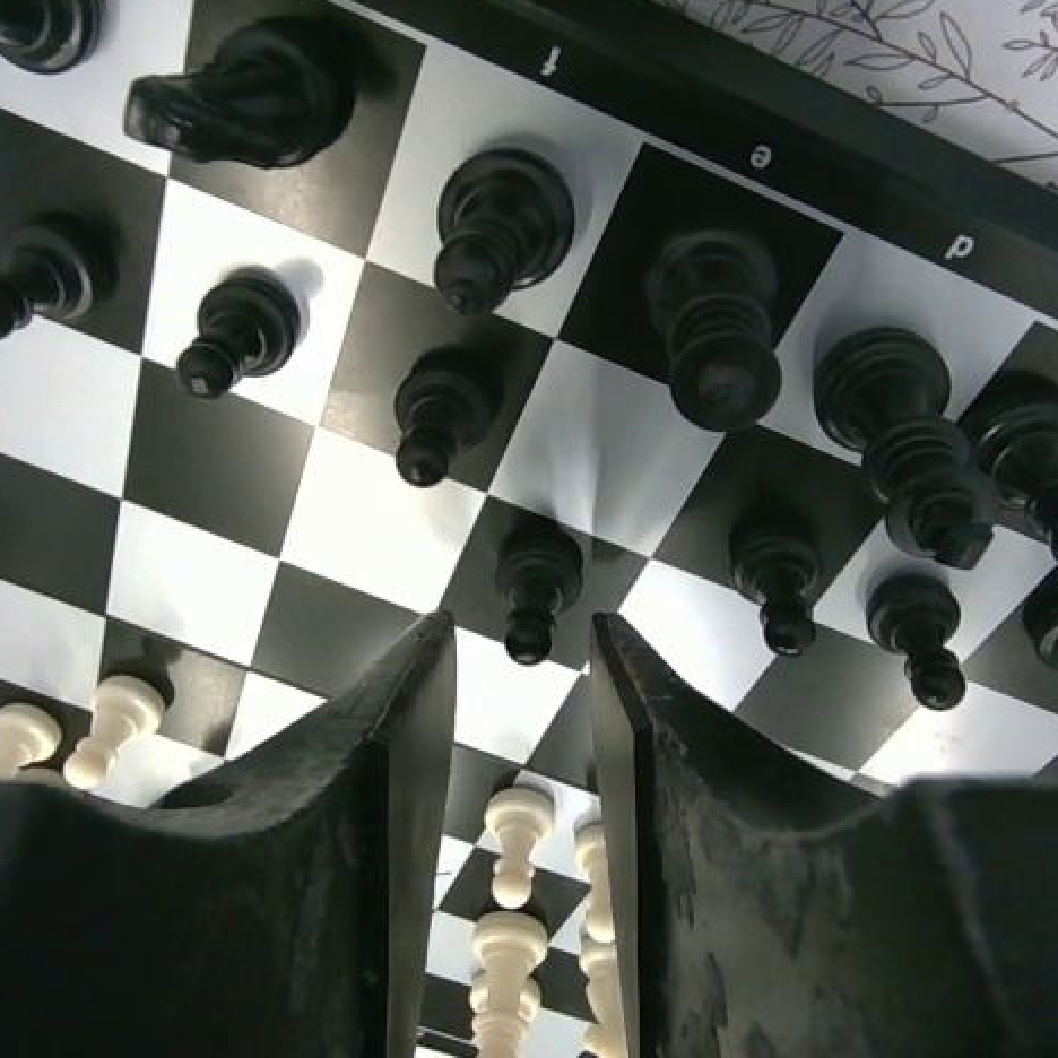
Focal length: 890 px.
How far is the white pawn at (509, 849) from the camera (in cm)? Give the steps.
True span ~ 2.4 cm
Edges: (493, 896), (530, 789)
Span in pixels = sqrt((530 - 493)**2 + (896 - 789)**2) = 113 px
Depth = focal length * true span / span in pixels = 890 * 2.4 / 113 = 18.9 cm
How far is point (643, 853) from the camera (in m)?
0.084
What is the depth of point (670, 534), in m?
0.156
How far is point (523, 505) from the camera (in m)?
0.157
